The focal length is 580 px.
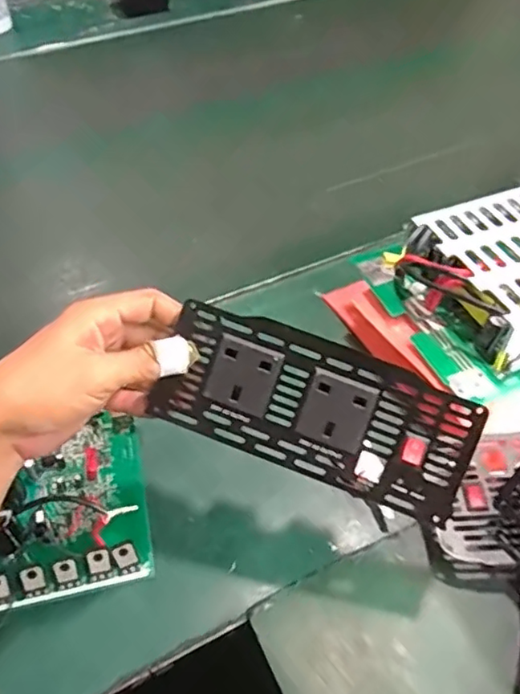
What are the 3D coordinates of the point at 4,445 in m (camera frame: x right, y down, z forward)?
(-0.140, 0.053, 0.319)

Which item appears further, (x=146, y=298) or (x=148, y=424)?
(x=148, y=424)

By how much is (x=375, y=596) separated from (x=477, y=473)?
112 millimetres

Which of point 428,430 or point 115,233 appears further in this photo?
point 115,233

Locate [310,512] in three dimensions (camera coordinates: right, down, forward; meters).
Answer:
(0.038, 0.123, 0.453)

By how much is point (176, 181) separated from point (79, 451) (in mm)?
335

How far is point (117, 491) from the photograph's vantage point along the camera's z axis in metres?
0.466

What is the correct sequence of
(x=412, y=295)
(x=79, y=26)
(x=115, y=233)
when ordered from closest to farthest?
(x=412, y=295), (x=115, y=233), (x=79, y=26)

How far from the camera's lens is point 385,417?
0.353 m

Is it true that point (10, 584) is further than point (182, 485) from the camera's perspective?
No

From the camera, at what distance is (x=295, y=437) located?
358 mm

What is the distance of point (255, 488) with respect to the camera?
1.501 ft

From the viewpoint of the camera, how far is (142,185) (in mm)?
646

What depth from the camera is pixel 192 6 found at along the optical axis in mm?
1215

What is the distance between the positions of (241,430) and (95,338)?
0.105m

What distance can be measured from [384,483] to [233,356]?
0.118 meters

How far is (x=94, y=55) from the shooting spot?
1083 millimetres

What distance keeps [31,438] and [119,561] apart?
13.7 cm

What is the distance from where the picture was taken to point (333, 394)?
35.2cm

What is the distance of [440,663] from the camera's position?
392 mm

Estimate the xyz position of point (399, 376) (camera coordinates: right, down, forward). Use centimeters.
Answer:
(8.3, 1.6, 35.3)

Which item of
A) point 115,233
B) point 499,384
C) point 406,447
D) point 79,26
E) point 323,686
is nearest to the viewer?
point 406,447

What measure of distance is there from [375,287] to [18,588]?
1.212ft
